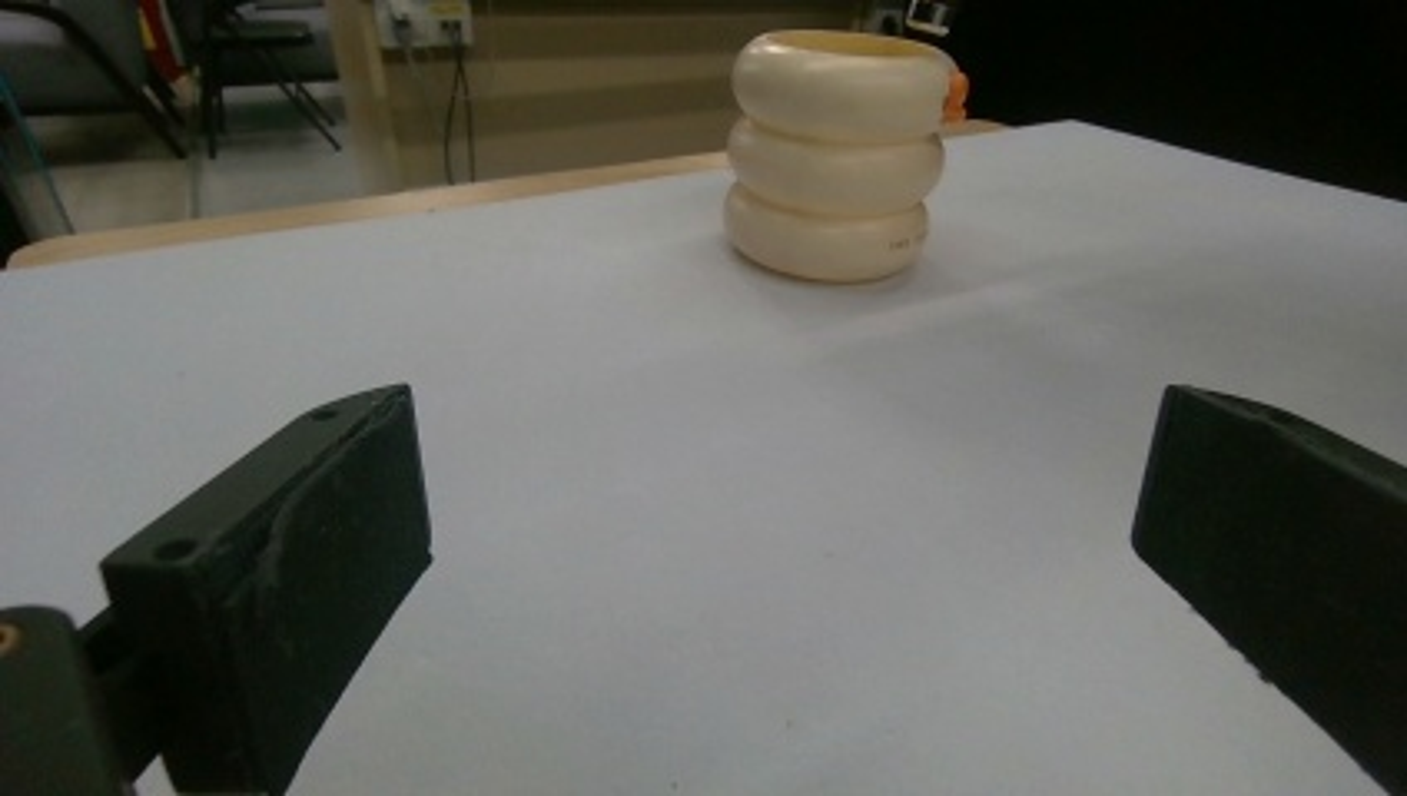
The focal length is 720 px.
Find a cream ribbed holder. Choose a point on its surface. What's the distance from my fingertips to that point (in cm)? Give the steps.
Where the fingertips would meet: at (767, 411), depth: about 11.2 cm
Cream ribbed holder: at (831, 157), depth: about 30.8 cm
Forward = object depth - fingertip depth = 30.8 - 11.2 = 19.6 cm
Right of the fingertips: about 4.5 cm
Down from the fingertips: about -10.5 cm
Total distance = sqrt(forward^2 + right^2 + down^2) = sqrt(19.6^2 + 4.5^2 + (-10.5)^2) = 22.7 cm
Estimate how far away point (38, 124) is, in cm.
293.5
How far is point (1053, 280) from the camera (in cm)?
36.4
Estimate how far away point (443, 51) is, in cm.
138.5
